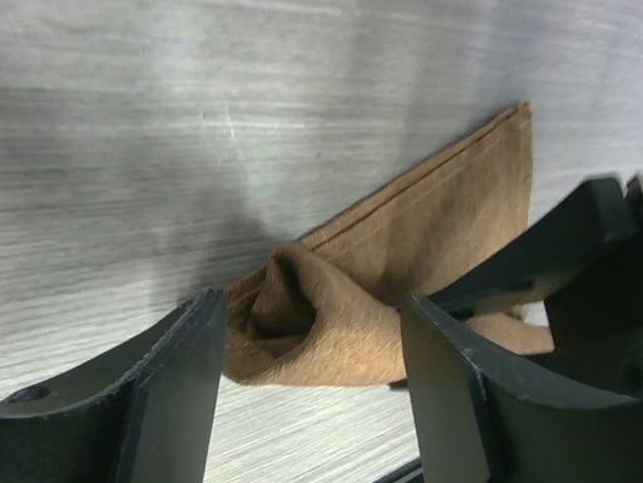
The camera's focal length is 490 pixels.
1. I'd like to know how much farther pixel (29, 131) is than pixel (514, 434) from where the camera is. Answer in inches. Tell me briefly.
Looks like 2.4 inches.
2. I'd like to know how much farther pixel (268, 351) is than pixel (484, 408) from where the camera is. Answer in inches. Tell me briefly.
Looks like 3.8 inches.
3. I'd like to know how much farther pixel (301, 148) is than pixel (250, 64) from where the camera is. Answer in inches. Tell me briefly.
Looks like 0.9 inches.
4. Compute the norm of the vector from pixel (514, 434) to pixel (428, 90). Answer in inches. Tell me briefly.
approx 6.6 inches
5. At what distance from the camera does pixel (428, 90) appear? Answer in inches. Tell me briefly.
Somewhere near 8.1 inches.
